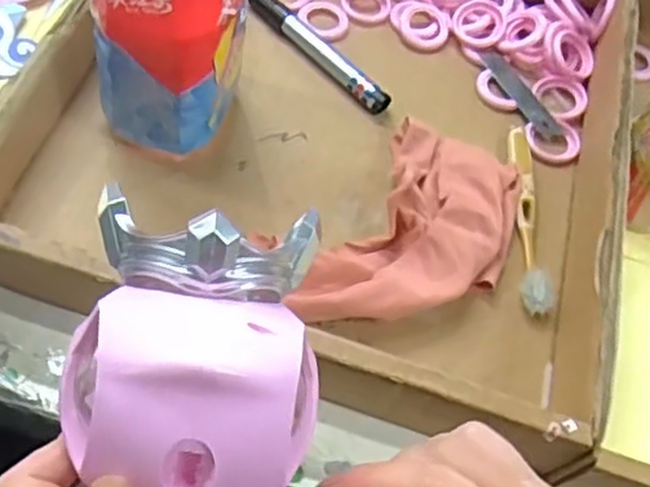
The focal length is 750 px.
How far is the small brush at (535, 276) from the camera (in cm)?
46.6
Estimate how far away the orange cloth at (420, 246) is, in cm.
44.5
